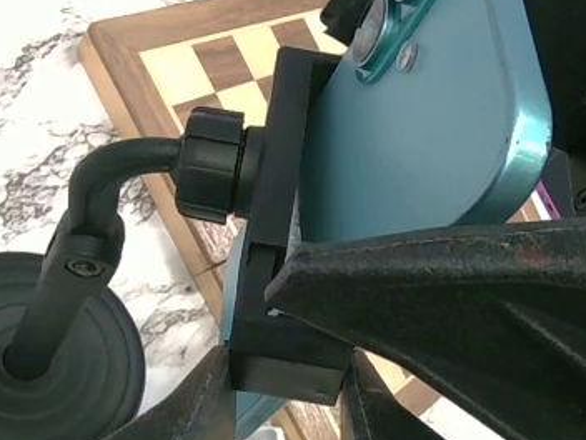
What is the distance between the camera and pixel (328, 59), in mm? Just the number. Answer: 160
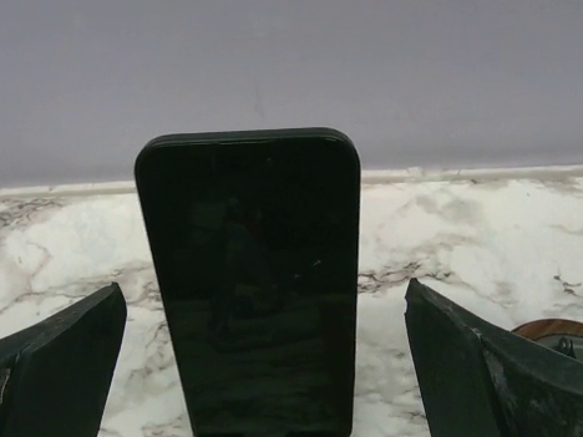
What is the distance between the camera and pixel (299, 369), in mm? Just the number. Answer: 195
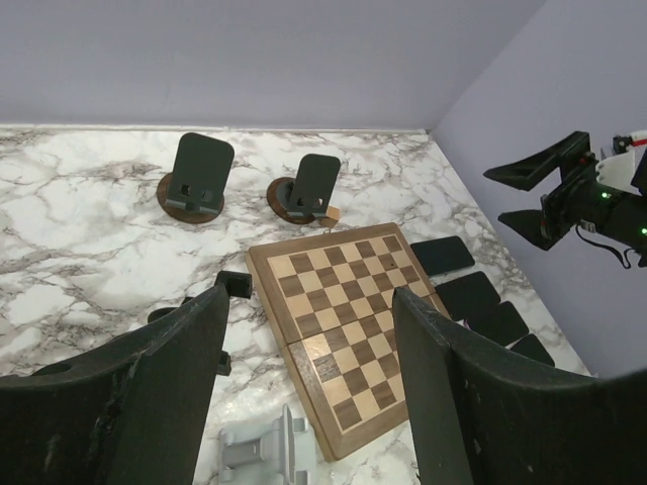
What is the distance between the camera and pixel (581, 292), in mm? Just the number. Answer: 790
